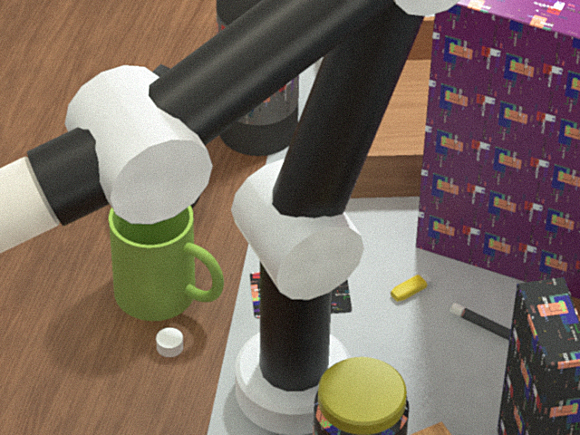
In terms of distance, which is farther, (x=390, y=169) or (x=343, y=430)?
(x=390, y=169)

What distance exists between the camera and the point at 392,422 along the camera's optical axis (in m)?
1.527

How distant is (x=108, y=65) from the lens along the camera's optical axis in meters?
2.015

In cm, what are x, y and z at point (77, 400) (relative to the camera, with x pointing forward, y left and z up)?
(172.4, 17.8, -15.3)

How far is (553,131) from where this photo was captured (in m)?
1.686

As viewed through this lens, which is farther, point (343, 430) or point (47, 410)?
point (47, 410)

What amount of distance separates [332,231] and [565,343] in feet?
0.632

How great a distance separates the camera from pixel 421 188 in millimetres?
1795

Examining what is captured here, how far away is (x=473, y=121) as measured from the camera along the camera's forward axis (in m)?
1.715

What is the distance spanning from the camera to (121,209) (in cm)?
138.2

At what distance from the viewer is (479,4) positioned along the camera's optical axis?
5.363 feet

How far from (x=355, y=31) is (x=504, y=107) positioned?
0.993ft

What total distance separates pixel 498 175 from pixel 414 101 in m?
0.254

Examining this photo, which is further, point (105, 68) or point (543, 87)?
point (105, 68)

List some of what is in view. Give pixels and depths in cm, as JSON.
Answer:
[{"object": "mug", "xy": [159, 268], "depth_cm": 173.9}, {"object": "jar", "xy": [361, 400], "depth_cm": 153.0}]

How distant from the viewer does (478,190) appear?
5.799 ft

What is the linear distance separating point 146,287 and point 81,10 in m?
0.425

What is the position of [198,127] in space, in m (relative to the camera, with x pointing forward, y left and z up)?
(1.389, 0.061, 0.061)
